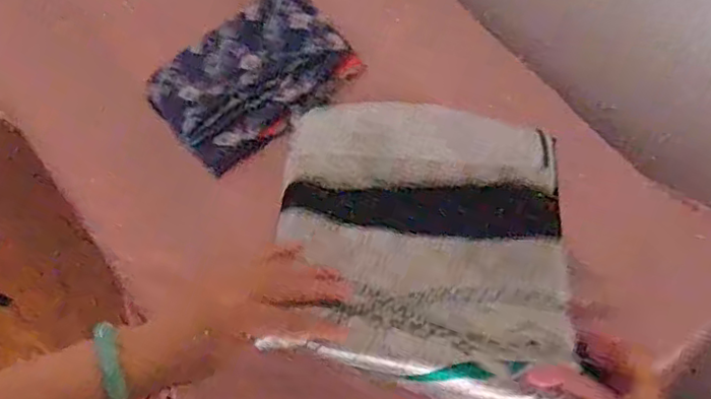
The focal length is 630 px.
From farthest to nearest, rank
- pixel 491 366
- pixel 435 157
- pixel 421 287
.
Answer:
1. pixel 435 157
2. pixel 421 287
3. pixel 491 366

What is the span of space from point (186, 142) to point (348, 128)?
15.8cm

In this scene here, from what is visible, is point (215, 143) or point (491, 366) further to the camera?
point (215, 143)

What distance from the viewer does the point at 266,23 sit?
1.996 feet

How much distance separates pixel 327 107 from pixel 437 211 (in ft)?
0.470

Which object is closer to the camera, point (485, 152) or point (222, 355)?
point (222, 355)

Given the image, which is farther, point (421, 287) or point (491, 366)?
point (421, 287)

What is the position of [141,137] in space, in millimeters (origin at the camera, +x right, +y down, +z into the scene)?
(-213, -62, 601)

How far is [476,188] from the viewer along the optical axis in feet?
1.842

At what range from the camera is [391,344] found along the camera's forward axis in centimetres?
48.0

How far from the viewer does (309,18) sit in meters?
0.604

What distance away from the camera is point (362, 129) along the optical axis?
587 mm

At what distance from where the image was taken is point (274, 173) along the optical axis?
581 mm

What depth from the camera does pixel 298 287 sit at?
1.556 feet

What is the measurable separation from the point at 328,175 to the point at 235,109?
116 millimetres

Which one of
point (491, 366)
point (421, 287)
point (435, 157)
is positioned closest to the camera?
point (491, 366)

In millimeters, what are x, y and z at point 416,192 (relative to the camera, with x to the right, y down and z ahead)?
(52, -7, 568)

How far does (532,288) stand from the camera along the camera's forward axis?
20.37 inches

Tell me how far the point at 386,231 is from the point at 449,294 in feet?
0.235

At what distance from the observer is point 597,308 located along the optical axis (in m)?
0.507

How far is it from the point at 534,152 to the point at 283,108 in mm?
228

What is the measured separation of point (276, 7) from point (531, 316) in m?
0.361

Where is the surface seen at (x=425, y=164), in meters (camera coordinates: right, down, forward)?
(0.060, -0.032, 0.572)
